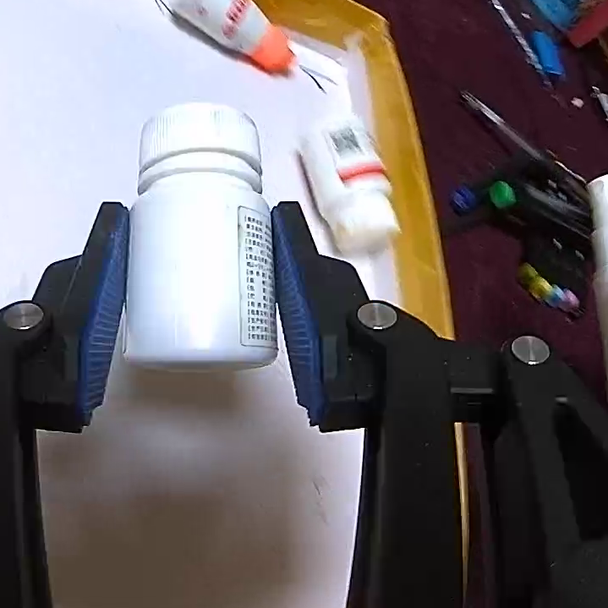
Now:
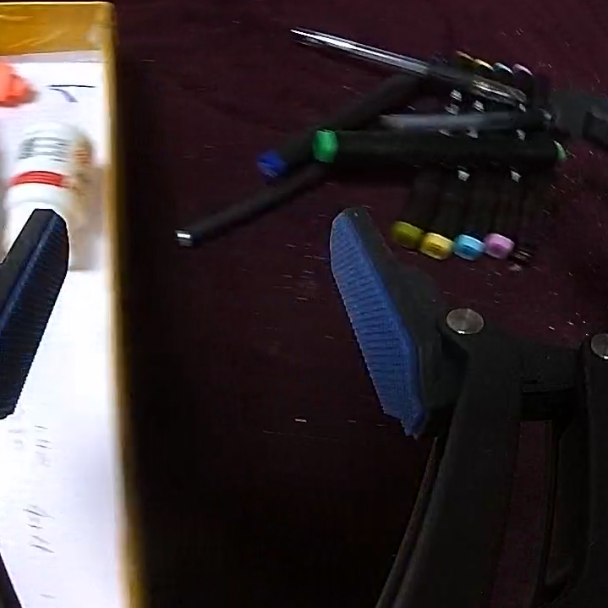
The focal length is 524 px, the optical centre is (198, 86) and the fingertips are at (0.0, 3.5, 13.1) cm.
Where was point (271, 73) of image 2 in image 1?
[442, 119]
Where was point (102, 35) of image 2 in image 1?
[373, 45]
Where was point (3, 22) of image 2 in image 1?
out of view
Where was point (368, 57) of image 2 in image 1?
[504, 132]
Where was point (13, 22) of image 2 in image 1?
out of view
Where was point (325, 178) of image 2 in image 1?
[485, 220]
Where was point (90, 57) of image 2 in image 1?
[337, 55]
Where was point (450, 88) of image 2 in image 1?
[548, 176]
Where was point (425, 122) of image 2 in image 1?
[543, 198]
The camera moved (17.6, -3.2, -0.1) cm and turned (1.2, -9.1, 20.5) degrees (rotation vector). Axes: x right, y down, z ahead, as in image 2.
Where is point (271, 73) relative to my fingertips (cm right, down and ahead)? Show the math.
Same point in image 1: (442, 119)
Lens distortion: too large to triangulate
Estimated depth ≈ 30.2 cm
Right of the camera = (x − centre x) × depth / focal length = (271 − 198) × 30.2 / 524 = 4.2 cm
Down from the camera = (y − centre y) × depth / focal length = (73 − 86) × 30.2 / 524 = -0.7 cm
Offset = (right, down, depth) − fingertips = (4.2, -0.7, 30.2) − (0.0, 3.5, 13.1) = (4.2, -4.2, 17.1) cm
Between the fingers? no
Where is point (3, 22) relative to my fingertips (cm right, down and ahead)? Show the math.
Same point in image 1: out of view, so can't triangulate
Estimated depth ≈ 26.9 cm
Right of the camera ≈ -10.5 cm
Down from the camera ≈ -3.4 cm
Offset = (right, down, depth) − fingertips = (-10.5, -3.4, 26.9) − (0.0, 3.5, 13.1) = (-10.5, -6.9, 13.8) cm
Between the fingers? no
